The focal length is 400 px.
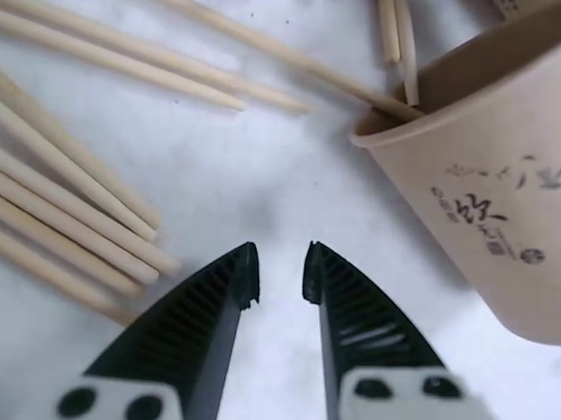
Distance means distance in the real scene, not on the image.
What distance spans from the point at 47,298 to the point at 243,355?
0.069m

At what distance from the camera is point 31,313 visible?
133 mm

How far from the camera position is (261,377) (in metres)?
0.148

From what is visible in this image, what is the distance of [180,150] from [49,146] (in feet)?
0.136

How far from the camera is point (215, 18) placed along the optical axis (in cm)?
15.2

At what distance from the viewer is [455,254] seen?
0.133m

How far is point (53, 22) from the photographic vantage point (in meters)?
0.137

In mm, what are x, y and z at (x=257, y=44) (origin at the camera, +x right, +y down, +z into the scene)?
(-9, -64, 157)

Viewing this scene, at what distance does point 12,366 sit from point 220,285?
3.05 inches

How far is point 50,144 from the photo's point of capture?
134 millimetres

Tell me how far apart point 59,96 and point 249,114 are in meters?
0.065

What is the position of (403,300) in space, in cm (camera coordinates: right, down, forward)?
(5.2, 3.8, 16.9)

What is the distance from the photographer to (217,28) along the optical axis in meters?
0.155

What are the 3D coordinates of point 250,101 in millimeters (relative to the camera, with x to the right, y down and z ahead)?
(-11, -42, 156)

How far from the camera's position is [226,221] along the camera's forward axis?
0.151m

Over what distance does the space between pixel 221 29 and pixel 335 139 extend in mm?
60

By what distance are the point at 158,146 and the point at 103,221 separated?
3.3 centimetres

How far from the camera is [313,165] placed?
162mm
